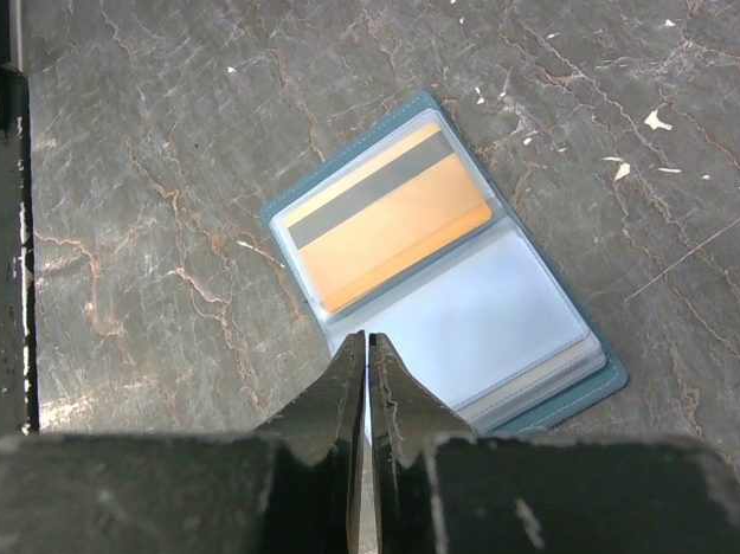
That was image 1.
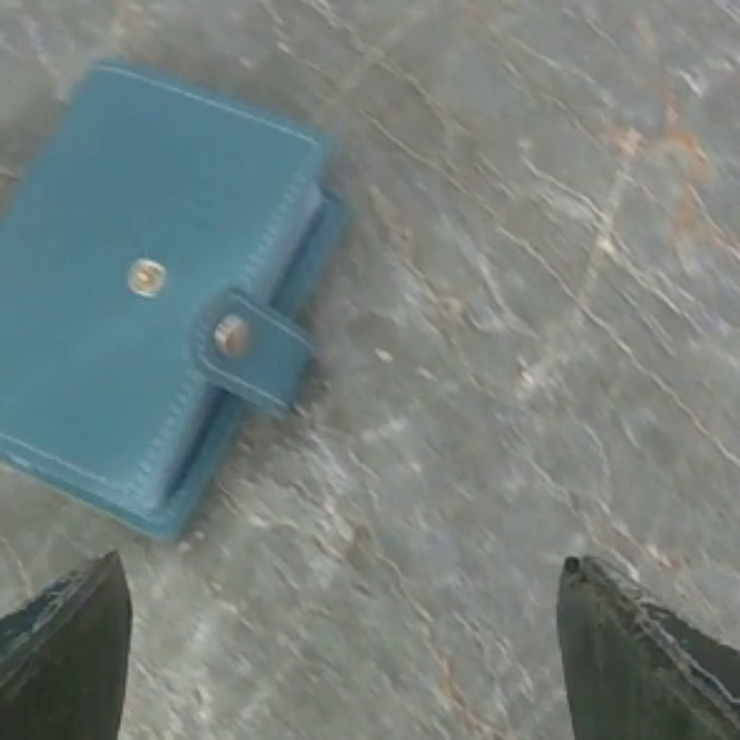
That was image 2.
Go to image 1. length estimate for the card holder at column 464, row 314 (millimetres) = 146
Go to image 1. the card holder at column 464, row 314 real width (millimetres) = 98
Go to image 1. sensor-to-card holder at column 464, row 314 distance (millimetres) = 208
